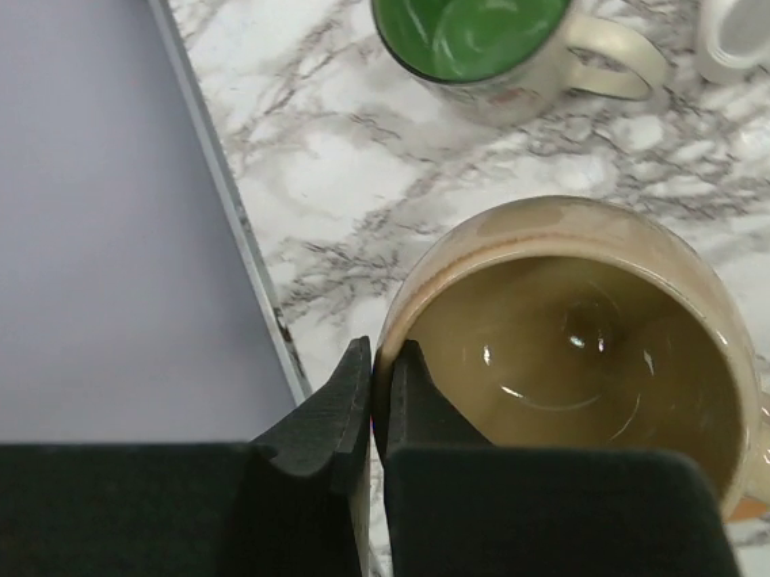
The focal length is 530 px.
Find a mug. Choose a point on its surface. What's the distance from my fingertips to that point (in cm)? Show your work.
Where the fingertips would meet: pixel (388, 353), depth ~ 14.9 cm
Mug: pixel (484, 27), depth ~ 34.6 cm
Ahead = object depth - fingertip depth = 34.6 - 14.9 = 19.7 cm
Right of the fingertips ~ 5.4 cm
Down from the fingertips ~ -18.8 cm
Distance = sqrt(ahead**2 + right**2 + down**2) = sqrt(19.7**2 + 5.4**2 + (-18.8)**2) = 27.8 cm
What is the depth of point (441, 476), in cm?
3.3
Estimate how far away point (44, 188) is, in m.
0.33
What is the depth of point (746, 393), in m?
0.11
